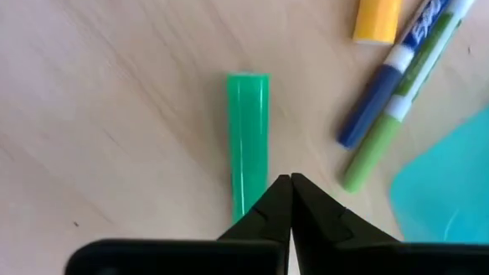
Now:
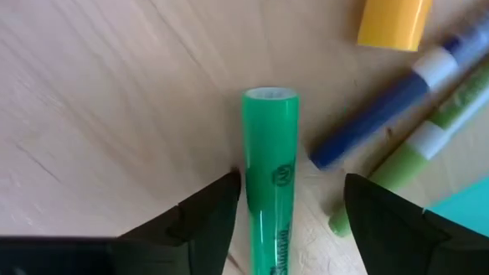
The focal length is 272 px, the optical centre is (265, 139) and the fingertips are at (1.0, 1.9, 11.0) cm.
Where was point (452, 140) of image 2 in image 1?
[413, 104]
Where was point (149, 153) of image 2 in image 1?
[200, 124]
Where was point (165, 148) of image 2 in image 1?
[212, 121]
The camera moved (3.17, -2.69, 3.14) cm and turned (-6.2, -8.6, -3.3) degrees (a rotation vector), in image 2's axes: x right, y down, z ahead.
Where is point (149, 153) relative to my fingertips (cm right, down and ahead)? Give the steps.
In image 1: (200, 124)
Lens distortion: small
Without the rotation = (200, 124) rotated by (6.2, 8.6, 3.3) degrees = (243, 92)
Shift in x = 243 - 149 = 94 px
Pixels from centre = 243 - 265 = -22 px
Depth = (focal length * move right - pixels from centre * move ahead) / shift = (272 * 3.17 - (-22) * 3.14) / 94 = (862.24 - (-69.08)) / 94 = 931.32 / 94 = 9.9 cm
Right of the camera = (x - centre x) * depth / focal length = (149 - 265) * 9.9 / 272 = -4.2 cm
Down from the camera = (y - centre y) * depth / focal length = (153 - 139) * 9.9 / 272 = 0.5 cm
From the fingertips = (right, down, depth) - fingertips = (-4.2, 0.5, 9.9) - (1.0, 1.9, 11.0) = (-5.2, -1.4, -1.1) cm
Between the fingers? no
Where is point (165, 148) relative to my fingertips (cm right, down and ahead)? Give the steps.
In image 1: (212, 121)
Lens distortion: small
Without the rotation = (212, 121) rotated by (6.2, 8.6, 3.3) degrees = (255, 90)
Shift in x = 255 - 165 = 90 px
Pixels from centre = 255 - 265 = -10 px
Depth = (focal length * move right - pixels from centre * move ahead) / shift = (272 * 3.17 - (-10) * 3.14) / 90 = (862.24 - (-31.4)) / 90 = 893.64 / 90 = 9.9 cm
Right of the camera = (x - centre x) * depth / focal length = (165 - 265) * 9.9 / 272 = -3.6 cm
Down from the camera = (y - centre y) * depth / focal length = (148 - 139) * 9.9 / 272 = 0.3 cm
From the fingertips = (right, down, depth) - fingertips = (-3.6, 0.3, 9.9) - (1.0, 1.9, 11.0) = (-4.6, -1.6, -1.1) cm
Between the fingers? no
